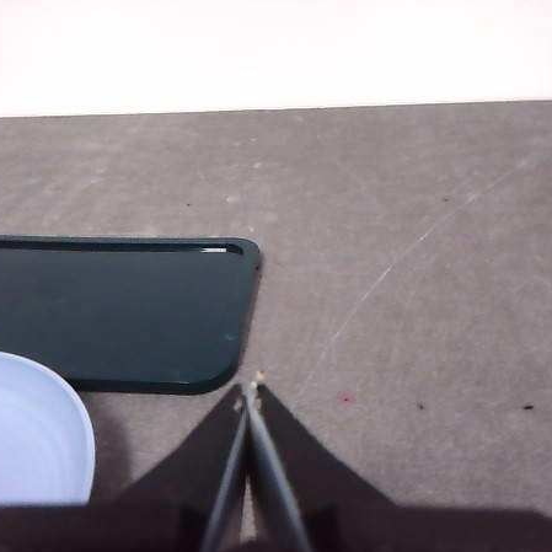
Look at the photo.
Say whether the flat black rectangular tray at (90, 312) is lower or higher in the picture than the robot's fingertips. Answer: Higher.
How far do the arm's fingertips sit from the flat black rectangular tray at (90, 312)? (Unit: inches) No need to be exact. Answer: 10 inches.
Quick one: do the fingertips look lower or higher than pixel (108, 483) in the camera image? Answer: Higher.
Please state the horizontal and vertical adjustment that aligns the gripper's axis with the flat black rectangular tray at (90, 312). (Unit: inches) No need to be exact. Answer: 4 inches to the left / 3 inches down.
